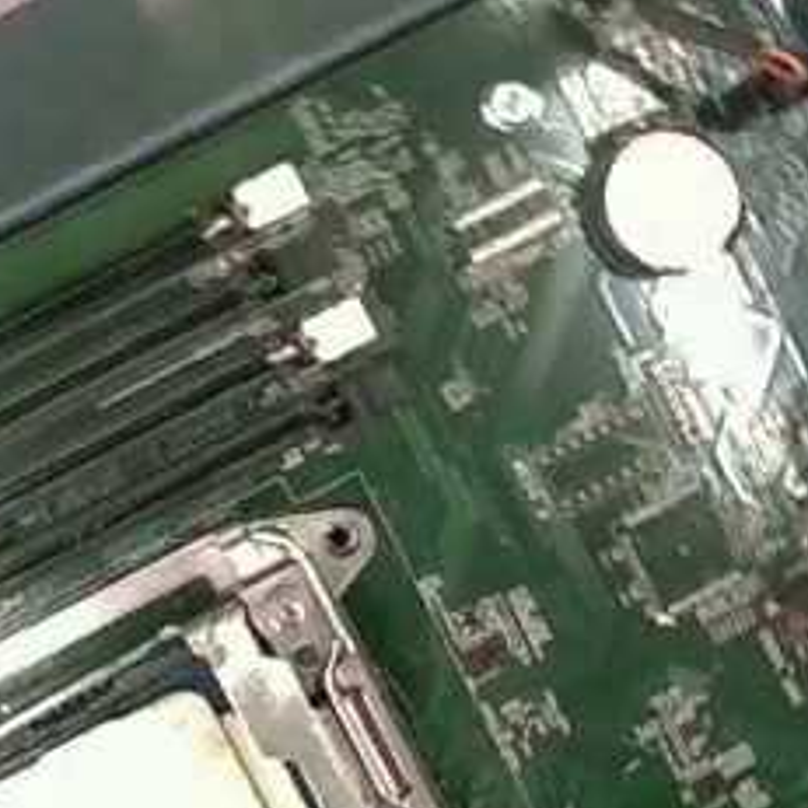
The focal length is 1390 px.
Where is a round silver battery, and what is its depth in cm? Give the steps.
Location: (662, 194)
Opposite edges: (577, 218), (736, 178)
Apparent size = sqrt((736 - 577)**2 + (218 - 178)**2) = 164 px
Actual size ~ 2.4 cm
Distance = focal length * actual size / apparent size = 1390 * 2.4 / 164 = 20.3 cm
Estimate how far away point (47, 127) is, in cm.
15.9
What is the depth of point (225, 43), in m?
0.162
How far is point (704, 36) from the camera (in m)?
0.200
